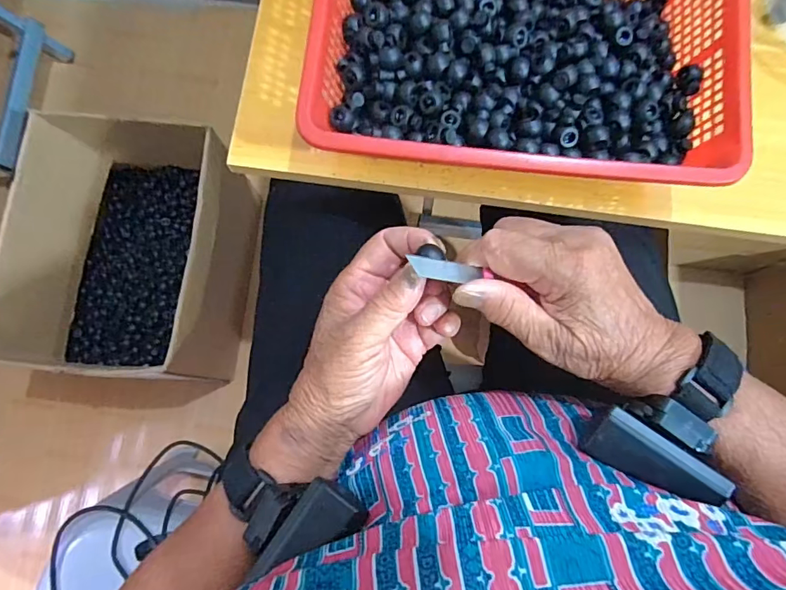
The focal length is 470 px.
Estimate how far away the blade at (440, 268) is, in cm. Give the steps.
Endpoints: (408, 263), (482, 277)
Physical size: about 4.2 cm
Apparent size = sqrt((482 - 408)^2 + (277 - 263)^2) = 75 px
Depth = focal length * physical size / apparent size = 470 * 4.2 / 75 = 26.3 cm
